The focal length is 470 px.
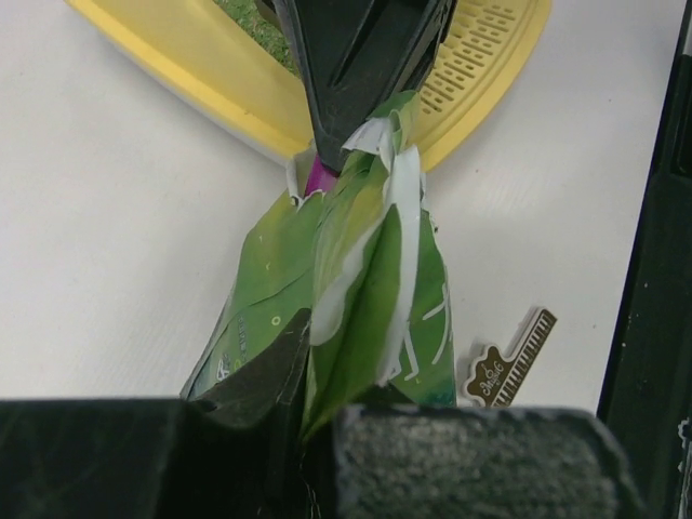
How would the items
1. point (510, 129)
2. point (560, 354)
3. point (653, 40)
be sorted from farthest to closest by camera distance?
point (653, 40)
point (510, 129)
point (560, 354)

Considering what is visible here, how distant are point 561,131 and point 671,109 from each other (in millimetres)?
115

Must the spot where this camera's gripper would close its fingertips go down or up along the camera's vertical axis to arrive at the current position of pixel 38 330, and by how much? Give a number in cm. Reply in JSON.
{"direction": "down", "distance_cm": 3.5}

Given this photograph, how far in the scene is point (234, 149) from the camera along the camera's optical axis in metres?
0.408

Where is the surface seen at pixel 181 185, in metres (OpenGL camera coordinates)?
(-0.140, 0.063, -0.394)

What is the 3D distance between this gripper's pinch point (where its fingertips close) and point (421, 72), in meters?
0.137

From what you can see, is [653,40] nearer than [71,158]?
No

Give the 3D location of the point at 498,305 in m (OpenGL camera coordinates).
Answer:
(0.123, -0.037, -0.381)

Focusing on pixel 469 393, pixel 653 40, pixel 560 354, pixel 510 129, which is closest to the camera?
pixel 469 393

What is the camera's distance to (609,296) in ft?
1.278

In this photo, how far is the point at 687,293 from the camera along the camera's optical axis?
0.393 m

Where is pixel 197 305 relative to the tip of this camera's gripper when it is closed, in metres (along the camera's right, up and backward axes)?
(-0.108, -0.018, -0.213)

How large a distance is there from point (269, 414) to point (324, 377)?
0.023 metres

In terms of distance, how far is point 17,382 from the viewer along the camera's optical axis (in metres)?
0.335

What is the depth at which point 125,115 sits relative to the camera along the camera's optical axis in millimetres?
411

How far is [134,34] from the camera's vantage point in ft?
1.088

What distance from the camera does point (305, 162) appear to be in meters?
0.221

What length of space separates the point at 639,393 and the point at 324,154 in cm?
32.6

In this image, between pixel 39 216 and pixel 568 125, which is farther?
pixel 568 125

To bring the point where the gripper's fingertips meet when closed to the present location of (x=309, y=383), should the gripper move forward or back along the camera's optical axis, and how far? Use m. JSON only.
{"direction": "back", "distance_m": 0.057}

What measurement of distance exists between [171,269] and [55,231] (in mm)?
100

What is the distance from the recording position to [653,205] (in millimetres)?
419

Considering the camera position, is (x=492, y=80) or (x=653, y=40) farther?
(x=653, y=40)

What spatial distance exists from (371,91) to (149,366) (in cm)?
26.4

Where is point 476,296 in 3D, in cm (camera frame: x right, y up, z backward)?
(10.5, -3.0, -38.1)

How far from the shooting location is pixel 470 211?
0.406 meters

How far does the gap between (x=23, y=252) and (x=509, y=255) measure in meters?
0.395
